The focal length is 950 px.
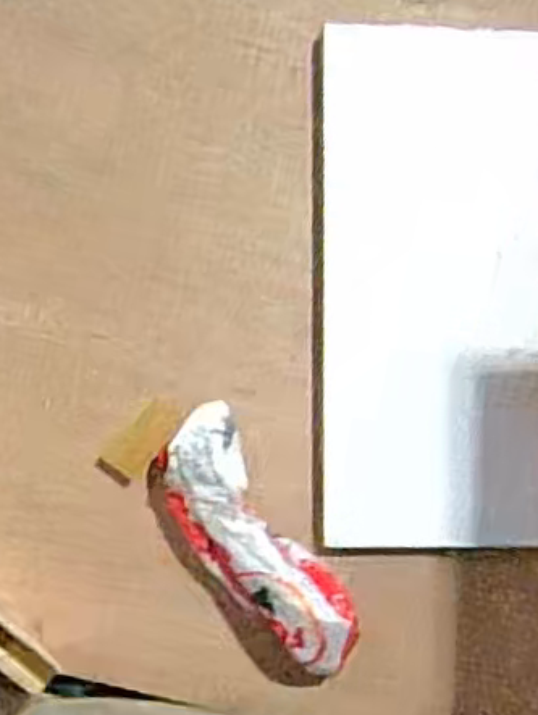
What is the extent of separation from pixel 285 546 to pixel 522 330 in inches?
8.79

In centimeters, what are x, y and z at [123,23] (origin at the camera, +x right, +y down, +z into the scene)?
(-10.4, -23.7, 68.9)

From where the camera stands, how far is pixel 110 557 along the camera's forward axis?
63.8cm

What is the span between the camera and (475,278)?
672 millimetres

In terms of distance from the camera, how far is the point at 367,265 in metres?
0.670

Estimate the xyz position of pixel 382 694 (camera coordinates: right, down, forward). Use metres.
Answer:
(0.079, 0.236, 0.654)

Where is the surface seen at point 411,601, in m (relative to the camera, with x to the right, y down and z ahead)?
(0.100, 0.171, 0.663)

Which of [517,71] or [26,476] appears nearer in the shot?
[26,476]

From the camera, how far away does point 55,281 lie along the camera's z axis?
0.676 metres

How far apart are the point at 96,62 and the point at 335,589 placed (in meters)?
0.404

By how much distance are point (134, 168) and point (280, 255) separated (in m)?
0.123

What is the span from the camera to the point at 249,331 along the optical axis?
675mm

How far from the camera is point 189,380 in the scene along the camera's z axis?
674 millimetres

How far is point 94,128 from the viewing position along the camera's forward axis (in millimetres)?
688

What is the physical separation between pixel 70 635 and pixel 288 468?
18.8 centimetres

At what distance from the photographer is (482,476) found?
664 mm

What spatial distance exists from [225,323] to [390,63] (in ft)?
0.711

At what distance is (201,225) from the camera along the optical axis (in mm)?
689

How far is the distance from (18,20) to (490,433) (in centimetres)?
43.9
